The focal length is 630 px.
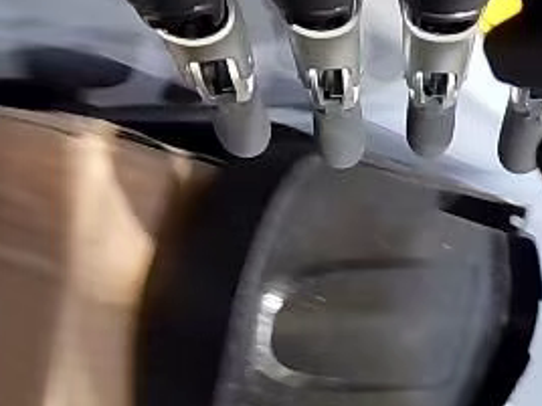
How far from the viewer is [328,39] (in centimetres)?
14.2

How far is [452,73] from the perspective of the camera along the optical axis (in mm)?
153

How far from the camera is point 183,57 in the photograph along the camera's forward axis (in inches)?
5.45

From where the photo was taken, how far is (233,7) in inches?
5.17
